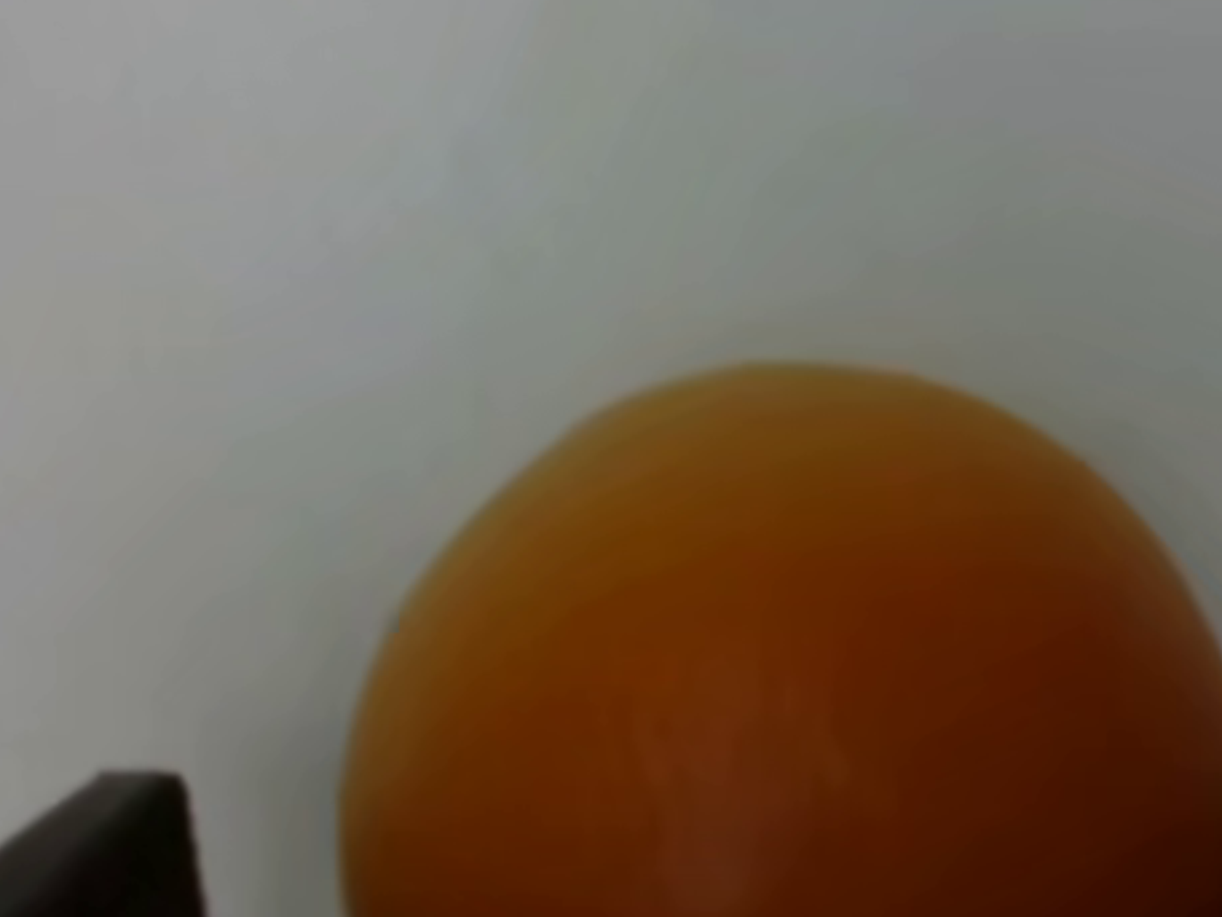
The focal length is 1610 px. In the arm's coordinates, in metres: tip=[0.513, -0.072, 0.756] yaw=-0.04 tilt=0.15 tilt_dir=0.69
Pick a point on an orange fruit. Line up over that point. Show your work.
Orange fruit: pixel (783, 687)
Going straight down, the gripper lands at: (802, 844)
Offset right in the picture ≈ -0.004 m
Offset up in the picture ≈ 0.021 m
Picture right, in the arm's axes = (cos(yaw), sin(yaw)) = (cos(-0.04), sin(-0.04)) = (0.999, -0.040)
Picture up, in the arm's axes = (-sin(yaw), cos(yaw)) = (0.040, 0.999)
Move = offset right × picture right + offset up × picture up = -0.004 × (0.999, -0.040) + 0.021 × (0.040, 0.999) = (-0.003, 0.021) m
New position = tip + move = (0.513, -0.072) + (-0.003, 0.021) = (0.510, -0.051) m
Length of the move = √((-0.003)² + 0.021²) = 0.021 m
Lined up before the move (within 0.02 m)? 0.021 ≥ 0.02, so no
